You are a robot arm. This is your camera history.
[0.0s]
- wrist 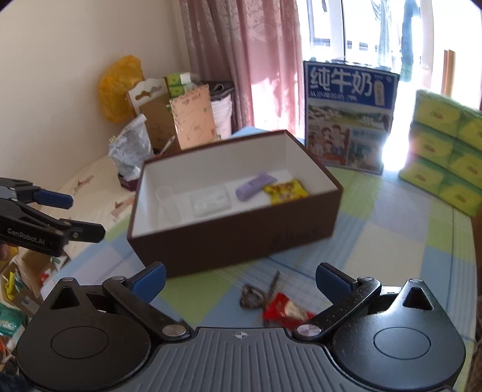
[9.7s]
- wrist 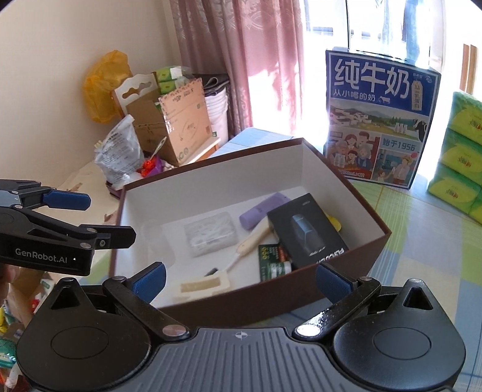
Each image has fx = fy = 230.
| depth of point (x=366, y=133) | 38.6 cm |
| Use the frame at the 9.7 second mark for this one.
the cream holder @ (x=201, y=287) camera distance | 30.3 cm |
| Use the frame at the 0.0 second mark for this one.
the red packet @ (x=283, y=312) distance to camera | 27.9 cm |
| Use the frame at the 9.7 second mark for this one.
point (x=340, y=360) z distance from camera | 4.1 cm |
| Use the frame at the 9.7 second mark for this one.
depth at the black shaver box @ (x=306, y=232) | 31.3 cm |
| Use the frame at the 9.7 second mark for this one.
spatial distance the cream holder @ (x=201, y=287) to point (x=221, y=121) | 134.8 cm |
